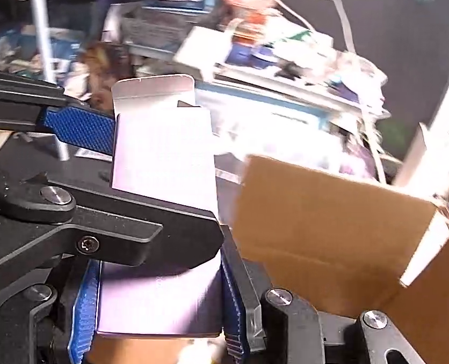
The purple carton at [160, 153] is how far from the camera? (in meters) I'd say 0.12 m.
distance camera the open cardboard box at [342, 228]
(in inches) It's 9 in away.
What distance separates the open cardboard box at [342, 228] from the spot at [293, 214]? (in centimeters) Looks like 4 cm.
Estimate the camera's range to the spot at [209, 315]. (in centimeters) 9 cm.
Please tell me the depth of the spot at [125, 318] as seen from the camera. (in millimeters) Roughly 87 mm.
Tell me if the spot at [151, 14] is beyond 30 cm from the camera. yes
